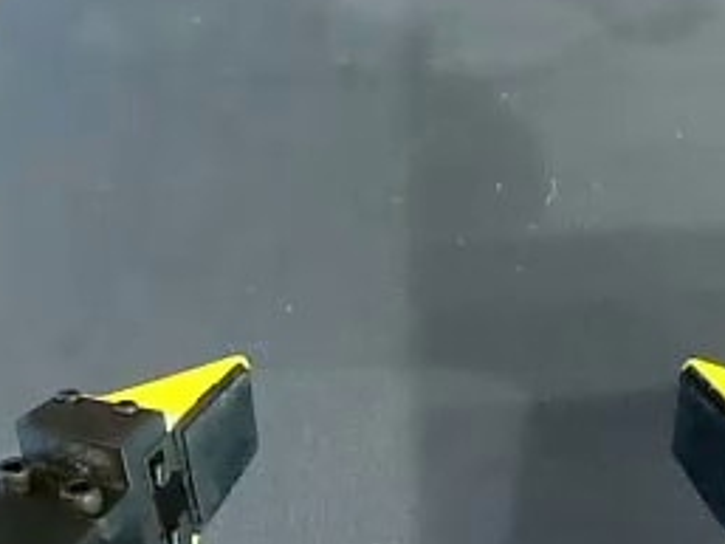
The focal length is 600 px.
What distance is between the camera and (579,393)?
0.236 metres

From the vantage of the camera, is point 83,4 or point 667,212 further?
point 83,4

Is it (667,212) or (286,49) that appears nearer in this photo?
(667,212)

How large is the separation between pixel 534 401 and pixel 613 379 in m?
0.036

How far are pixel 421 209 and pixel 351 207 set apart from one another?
0.032 meters

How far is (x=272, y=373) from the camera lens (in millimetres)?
253

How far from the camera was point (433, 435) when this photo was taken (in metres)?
0.240

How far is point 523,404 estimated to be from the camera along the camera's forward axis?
23.8 centimetres

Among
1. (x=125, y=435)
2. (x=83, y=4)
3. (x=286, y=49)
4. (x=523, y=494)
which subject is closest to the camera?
(x=125, y=435)

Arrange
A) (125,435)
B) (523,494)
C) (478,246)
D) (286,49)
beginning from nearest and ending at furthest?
(125,435), (523,494), (478,246), (286,49)

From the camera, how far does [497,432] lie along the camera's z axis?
237mm

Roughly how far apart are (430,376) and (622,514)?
103 mm

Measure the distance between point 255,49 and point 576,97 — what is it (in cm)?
16.5

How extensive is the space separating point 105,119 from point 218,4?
0.089 m

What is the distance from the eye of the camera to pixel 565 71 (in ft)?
0.873

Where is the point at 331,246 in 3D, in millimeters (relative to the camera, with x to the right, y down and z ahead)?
(-14, -11, 261)

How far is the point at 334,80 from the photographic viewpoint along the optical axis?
27.9 centimetres

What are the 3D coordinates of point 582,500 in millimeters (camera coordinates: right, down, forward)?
(87, 100, 226)

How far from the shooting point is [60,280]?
273 millimetres

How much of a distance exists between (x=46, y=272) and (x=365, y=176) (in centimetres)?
17.2

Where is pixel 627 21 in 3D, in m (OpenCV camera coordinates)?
(0.138, -0.130, 0.268)

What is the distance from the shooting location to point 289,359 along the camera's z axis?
0.253 metres

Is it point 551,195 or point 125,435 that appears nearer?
point 125,435
